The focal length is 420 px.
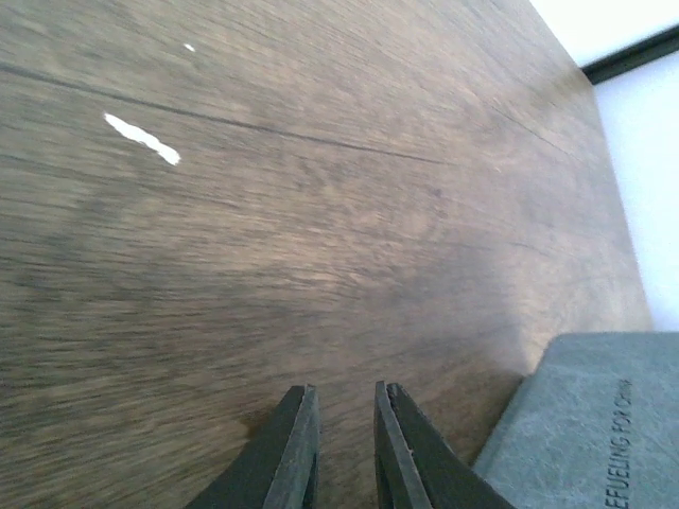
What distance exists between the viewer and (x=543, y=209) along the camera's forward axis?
0.980 ft

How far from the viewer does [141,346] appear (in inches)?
3.01

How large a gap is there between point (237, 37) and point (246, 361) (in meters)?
0.084

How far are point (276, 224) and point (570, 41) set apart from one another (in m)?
0.668

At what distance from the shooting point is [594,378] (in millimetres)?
163

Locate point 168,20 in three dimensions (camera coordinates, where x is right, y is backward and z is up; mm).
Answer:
(-41, -95, 55)

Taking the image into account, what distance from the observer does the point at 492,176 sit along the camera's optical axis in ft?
0.769

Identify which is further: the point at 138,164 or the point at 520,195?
the point at 520,195

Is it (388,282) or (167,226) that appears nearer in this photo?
(167,226)

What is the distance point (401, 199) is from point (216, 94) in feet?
0.255

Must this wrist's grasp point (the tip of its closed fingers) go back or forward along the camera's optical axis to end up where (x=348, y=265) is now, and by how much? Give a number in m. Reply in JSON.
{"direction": "forward", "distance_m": 0.030}

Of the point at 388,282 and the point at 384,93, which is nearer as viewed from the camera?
the point at 388,282

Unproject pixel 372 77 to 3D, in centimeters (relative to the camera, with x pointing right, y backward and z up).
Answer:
(1.1, -15.9, 6.9)

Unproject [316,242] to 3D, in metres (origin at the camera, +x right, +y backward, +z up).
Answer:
(-0.008, -0.117, 0.004)

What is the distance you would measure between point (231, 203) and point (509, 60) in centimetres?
30.0

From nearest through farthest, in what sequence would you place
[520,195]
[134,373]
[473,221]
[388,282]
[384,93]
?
[134,373] → [388,282] → [384,93] → [473,221] → [520,195]

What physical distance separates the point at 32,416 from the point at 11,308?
0.055ft

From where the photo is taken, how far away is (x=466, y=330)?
0.172 meters

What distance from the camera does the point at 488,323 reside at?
18.9cm

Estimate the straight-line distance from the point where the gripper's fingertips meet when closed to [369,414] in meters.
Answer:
0.026

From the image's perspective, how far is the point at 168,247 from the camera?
8.4 cm

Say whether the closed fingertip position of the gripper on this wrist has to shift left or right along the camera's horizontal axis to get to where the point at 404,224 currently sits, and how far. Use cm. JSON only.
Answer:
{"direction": "right", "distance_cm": 2.2}

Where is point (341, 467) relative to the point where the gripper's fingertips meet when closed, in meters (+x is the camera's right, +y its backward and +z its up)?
(-0.001, -0.011, -0.019)

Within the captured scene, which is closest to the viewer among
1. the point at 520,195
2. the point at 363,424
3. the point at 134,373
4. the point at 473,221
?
the point at 134,373

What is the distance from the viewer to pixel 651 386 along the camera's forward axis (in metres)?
0.145

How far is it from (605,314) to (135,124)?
422 millimetres

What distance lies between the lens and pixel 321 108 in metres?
0.131
